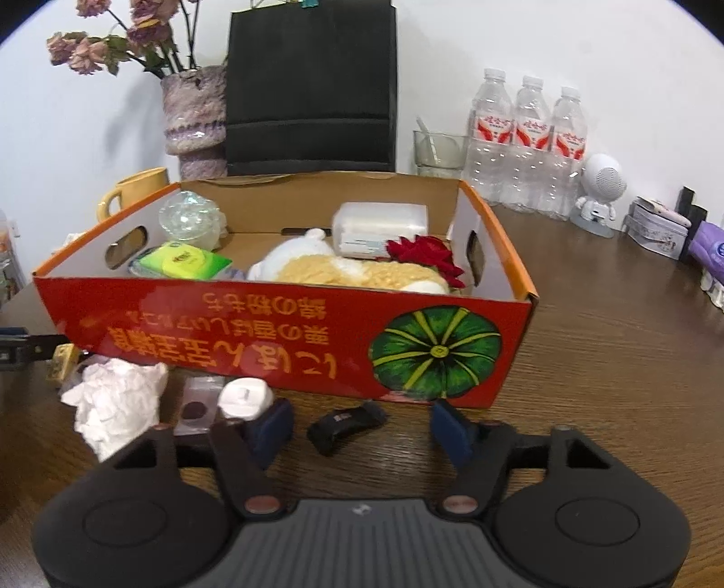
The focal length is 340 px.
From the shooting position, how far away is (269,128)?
41.4 cm

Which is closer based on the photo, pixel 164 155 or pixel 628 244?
pixel 628 244

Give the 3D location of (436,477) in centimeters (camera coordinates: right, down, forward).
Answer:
(3.3, 6.8, 14.0)

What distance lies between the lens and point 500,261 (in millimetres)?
174

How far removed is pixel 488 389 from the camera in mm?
157

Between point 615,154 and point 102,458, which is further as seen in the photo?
point 615,154

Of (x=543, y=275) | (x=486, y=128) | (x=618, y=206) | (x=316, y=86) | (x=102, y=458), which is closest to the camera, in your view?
(x=102, y=458)

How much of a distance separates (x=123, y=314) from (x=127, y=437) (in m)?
0.075

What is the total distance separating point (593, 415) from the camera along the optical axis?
0.162 meters

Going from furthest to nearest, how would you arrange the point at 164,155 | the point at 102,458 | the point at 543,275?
the point at 164,155 > the point at 543,275 > the point at 102,458

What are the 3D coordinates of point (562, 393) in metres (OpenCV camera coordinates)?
(0.122, 0.041, 0.178)

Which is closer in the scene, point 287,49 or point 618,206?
point 287,49

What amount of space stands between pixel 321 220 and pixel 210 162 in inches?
11.76

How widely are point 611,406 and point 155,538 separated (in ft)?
0.757

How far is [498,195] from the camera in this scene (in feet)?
1.557

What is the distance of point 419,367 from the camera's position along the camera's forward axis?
0.153 metres

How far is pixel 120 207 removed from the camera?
0.453m

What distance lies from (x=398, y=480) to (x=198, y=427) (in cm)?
10.0

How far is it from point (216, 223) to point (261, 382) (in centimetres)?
21.4

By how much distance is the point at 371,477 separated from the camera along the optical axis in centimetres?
14.0

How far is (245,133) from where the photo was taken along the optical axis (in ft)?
1.381

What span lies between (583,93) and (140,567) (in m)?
0.664

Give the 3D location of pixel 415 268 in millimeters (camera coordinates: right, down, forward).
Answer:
(28, -32, 180)
